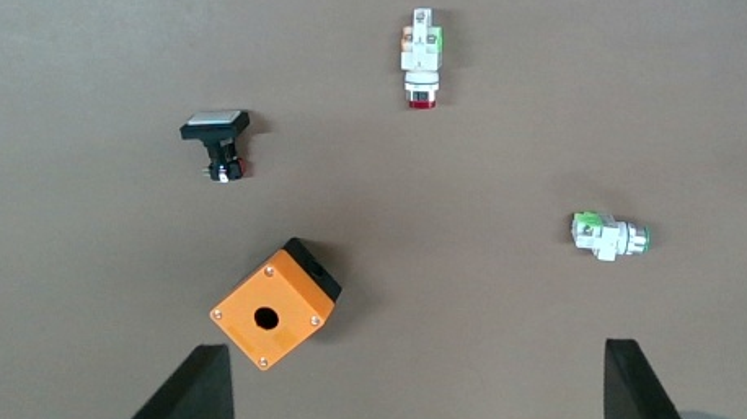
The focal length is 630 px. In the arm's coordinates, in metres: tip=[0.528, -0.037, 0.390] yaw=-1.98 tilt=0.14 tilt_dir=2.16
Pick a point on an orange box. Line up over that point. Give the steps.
Orange box: at (274, 304)
Where the gripper would land: (484, 95)
Gap right in the picture ≈ -0.179 m
Gap up in the picture ≈ -0.169 m
Picture right, in the arm's axes = (cos(yaw), sin(yaw)) = (cos(-1.98), sin(-1.98)) = (-0.398, -0.917)
Picture up, in the arm's axes = (-sin(yaw), cos(yaw)) = (0.917, -0.398)
Move = gap right × picture right + gap up × picture up = -0.179 × (-0.398, -0.917) + (-0.169) × (0.917, -0.398) = (-0.084, 0.231) m
New position = tip + move = (0.528, -0.037) + (-0.084, 0.231) = (0.444, 0.194) m
Length of the move = √((-0.084)² + 0.231²) = 0.246 m
Lined up already (within 0.02 m)? 0.246 ≥ 0.02, so no
